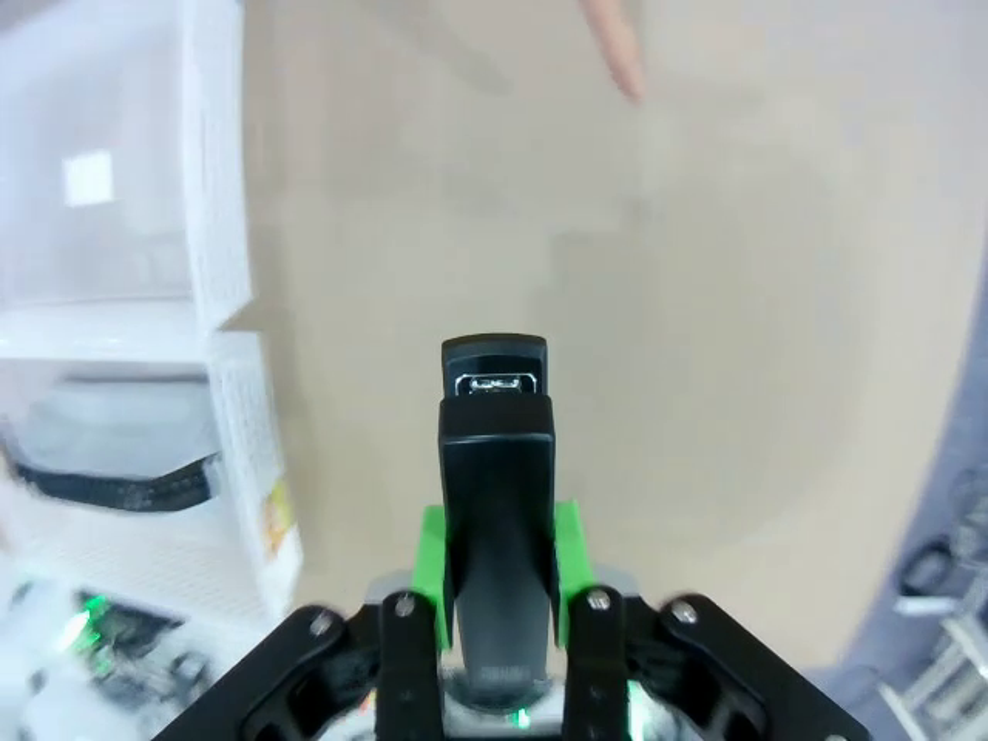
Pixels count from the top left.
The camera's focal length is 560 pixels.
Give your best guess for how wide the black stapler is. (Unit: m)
0.024 m
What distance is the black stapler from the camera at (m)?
0.119 m
